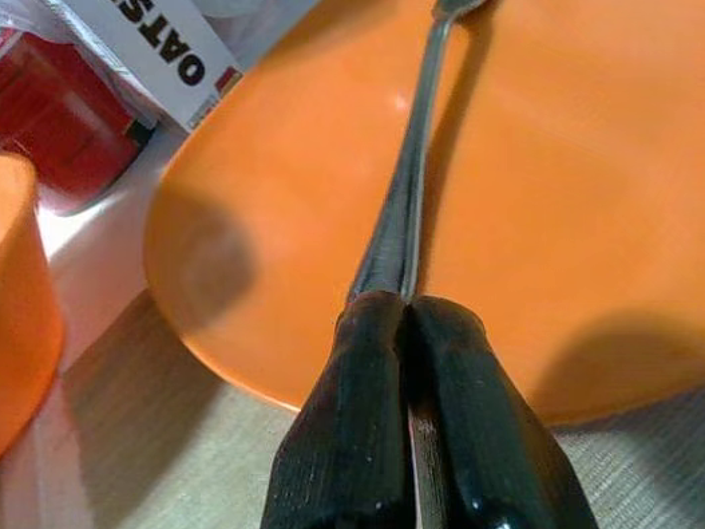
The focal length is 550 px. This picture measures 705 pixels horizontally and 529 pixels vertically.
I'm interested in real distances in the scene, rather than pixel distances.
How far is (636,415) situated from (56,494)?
0.635 ft

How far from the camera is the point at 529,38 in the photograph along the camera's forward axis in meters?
0.182

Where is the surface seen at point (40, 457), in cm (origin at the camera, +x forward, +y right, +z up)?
(21.1, -12.3, -7.6)

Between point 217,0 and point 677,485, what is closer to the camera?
point 677,485

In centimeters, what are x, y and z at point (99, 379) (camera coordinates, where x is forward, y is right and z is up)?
(21.8, -10.2, -4.7)

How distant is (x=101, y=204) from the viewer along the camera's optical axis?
31.2 centimetres

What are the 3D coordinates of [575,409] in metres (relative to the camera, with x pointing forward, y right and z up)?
(0.110, 0.046, -0.030)

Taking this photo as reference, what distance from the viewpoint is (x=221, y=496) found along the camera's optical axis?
0.153 meters

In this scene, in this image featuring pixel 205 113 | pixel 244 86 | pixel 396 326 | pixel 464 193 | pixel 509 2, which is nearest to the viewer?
pixel 396 326

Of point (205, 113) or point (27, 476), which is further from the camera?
point (205, 113)

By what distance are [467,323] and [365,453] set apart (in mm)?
32

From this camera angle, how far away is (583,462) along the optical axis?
0.353 ft

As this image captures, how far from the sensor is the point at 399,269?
6.10 inches

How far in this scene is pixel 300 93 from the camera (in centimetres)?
23.5

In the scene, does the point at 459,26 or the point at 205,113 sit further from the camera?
the point at 205,113

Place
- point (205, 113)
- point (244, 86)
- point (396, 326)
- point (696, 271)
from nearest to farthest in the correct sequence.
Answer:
1. point (396, 326)
2. point (696, 271)
3. point (244, 86)
4. point (205, 113)

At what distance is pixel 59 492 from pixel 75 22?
19.5cm

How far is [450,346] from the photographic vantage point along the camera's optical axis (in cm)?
7.6

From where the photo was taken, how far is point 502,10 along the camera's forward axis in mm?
196

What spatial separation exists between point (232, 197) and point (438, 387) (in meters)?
0.166

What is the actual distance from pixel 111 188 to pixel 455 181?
0.760 ft

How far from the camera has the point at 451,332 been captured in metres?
0.079

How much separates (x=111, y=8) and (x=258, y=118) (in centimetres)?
8.1
